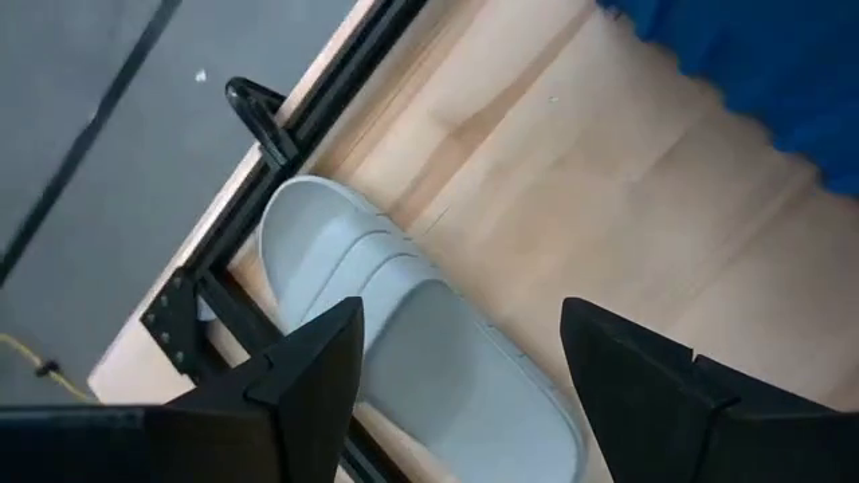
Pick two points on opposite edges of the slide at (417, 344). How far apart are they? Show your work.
Real size ≈ 10.2 cm
Edges: (357, 406), (464, 297)
Size in the image = √((464 - 357)² + (406 - 297)²) = 153 px
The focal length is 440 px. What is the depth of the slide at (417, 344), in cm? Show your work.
Depth = focal length × real size / size in the image = 440 × 10.2 / 153 = 29.3 cm
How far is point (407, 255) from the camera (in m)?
0.256
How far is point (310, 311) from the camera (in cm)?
26.1
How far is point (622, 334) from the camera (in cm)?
8.2
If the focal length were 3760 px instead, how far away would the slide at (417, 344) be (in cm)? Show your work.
Depth = focal length × real size / size in the image = 3760 × 10.2 / 153 = 250.7 cm
